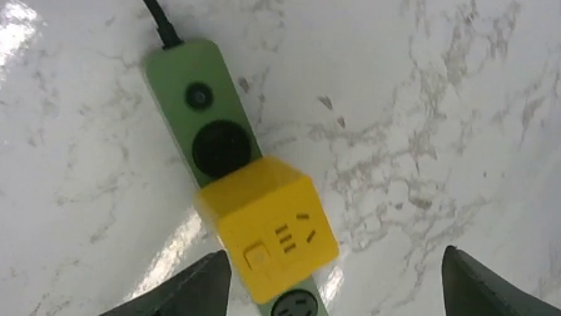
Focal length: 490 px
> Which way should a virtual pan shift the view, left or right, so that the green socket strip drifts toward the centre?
left
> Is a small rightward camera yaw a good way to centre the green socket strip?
no
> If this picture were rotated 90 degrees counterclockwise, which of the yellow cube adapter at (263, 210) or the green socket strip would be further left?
the green socket strip
